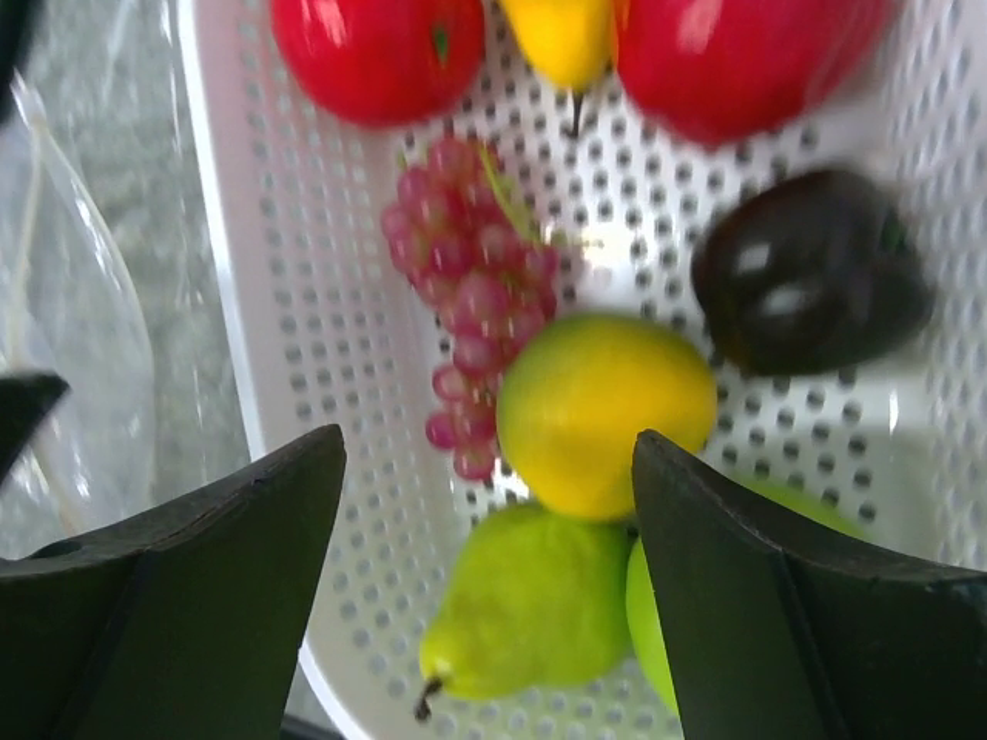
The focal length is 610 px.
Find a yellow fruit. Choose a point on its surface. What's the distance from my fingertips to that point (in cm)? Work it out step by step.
Where the fingertips would meet: at (483, 441), depth: about 14.9 cm
Yellow fruit: at (602, 378), depth: about 18.0 cm
Forward = object depth - fingertip depth = 18.0 - 14.9 = 3.1 cm
Right of the fingertips: about 3.4 cm
Down from the fingertips: about -1.5 cm
Total distance = sqrt(forward^2 + right^2 + down^2) = sqrt(3.1^2 + 3.4^2 + (-1.5)^2) = 4.8 cm
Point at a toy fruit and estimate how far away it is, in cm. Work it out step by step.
Location: (381, 62)
Edges: (286, 63), (480, 63)
Apparent size = 480 - 286 = 194 px
Actual size: about 7.3 cm
Distance = focal length * actual size / apparent size = 610 * 7.3 / 194 = 23.0 cm
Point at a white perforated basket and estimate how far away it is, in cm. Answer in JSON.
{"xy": [333, 343], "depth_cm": 25.6}
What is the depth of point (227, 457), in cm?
36.7
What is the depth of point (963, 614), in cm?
4.5
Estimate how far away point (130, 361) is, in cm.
40.1
